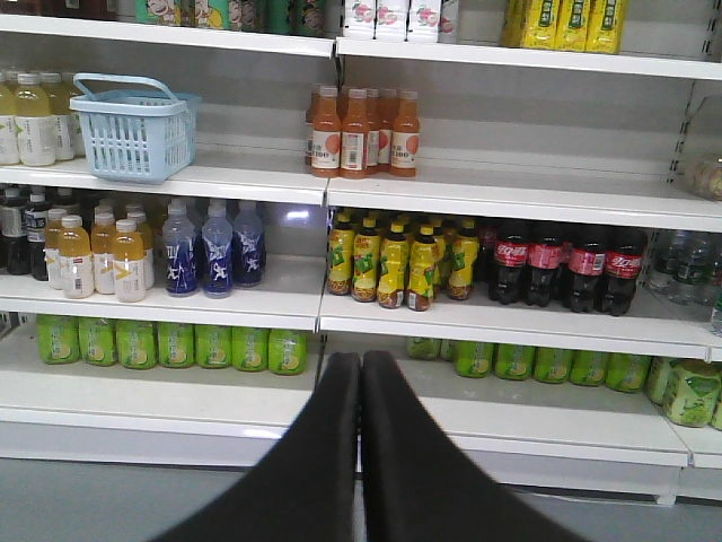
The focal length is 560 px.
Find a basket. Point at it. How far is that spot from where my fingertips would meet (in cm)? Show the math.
Where the fingertips would meet: at (358, 392), depth ≈ 12.0 cm
Basket: at (130, 129), depth ≈ 107.4 cm
Ahead = object depth − fingertip depth = 107.4 − 12.0 = 95.4 cm
Right of the fingertips ≈ -43.5 cm
Down from the fingertips ≈ -26.7 cm
Straight-line distance = √(ahead² + right² + down²) = √(95.4² + (-43.5)² + (-26.7)²) = 108.2 cm
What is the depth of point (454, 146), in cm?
147.4
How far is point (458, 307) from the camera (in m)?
1.209
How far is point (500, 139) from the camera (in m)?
1.464
